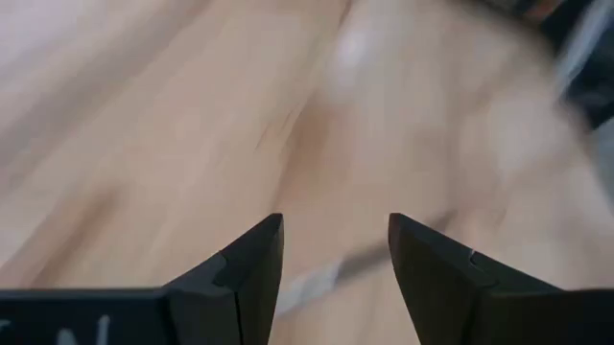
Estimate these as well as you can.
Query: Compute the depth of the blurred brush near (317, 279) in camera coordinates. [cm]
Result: 17.4 cm
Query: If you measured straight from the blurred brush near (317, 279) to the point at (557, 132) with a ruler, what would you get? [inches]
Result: 16.5 in
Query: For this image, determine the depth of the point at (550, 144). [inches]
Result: 15.0 in
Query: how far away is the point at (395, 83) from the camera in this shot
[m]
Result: 0.328 m
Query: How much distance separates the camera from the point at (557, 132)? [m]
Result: 0.411 m
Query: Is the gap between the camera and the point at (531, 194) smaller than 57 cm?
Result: Yes
